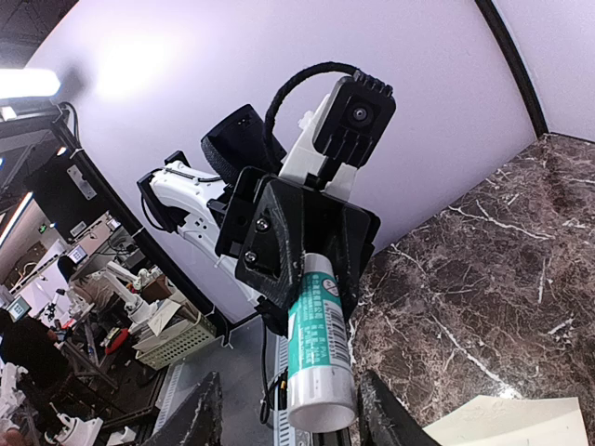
Q: Tell me: the spot at pixel 365,31 or the spot at pixel 513,435, which is nearer the camera?
A: spot at pixel 513,435
Q: I'd like the distance from the camera to the spot at pixel 398,203. In metres, please. Number only.
A: 0.721
Q: Is the distance from the camera to the spot at pixel 386,379 greater than the distance to the spot at pixel 434,93? Yes or no?
A: No.
Q: Compute the norm of the vector from the spot at pixel 398,203 to the spot at pixel 365,31. In metres, please. Number only.
A: 0.400
Q: What's the distance from my viewpoint to the spot at pixel 148,132 in metres? Number only.
A: 0.651
Q: Give me the range from the camera to the spot at pixel 354,235. In metres, please. Number only.
A: 0.172
Q: Using depth, how far is the spot at pixel 386,379 from the spot at pixel 434,93 in metres? Number only.
A: 0.599
